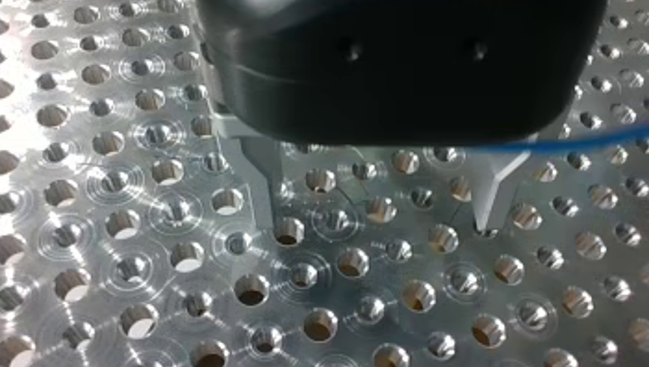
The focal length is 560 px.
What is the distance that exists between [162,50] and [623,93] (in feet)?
0.541

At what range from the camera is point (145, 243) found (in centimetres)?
15.4

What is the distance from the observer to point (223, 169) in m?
0.169

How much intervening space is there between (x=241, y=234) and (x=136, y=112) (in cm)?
5.4

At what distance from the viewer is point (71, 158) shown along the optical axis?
0.166 meters

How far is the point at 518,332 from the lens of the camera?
0.493 ft

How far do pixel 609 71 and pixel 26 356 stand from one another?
0.210m

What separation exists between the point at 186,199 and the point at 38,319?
4.8 cm

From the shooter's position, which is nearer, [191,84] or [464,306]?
[464,306]

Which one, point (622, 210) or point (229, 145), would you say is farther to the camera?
point (622, 210)

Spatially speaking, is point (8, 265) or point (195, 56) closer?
point (8, 265)

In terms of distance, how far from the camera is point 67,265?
0.148 m

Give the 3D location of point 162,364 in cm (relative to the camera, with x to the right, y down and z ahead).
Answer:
(-3.9, 4.4, 13.7)

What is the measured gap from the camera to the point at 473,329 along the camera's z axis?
153mm

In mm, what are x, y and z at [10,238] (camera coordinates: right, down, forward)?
(-83, 14, 151)

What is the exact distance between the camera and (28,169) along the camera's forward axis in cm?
16.3

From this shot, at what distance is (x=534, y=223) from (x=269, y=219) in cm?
8.0

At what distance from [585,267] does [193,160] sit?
12.0 cm

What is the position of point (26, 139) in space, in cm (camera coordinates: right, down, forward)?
(-8.7, -1.3, 16.8)

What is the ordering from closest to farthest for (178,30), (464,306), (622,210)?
(464,306), (622,210), (178,30)

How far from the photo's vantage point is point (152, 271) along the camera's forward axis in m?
0.150

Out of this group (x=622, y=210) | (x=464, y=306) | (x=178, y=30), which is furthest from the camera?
(x=178, y=30)

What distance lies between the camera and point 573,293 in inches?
6.29
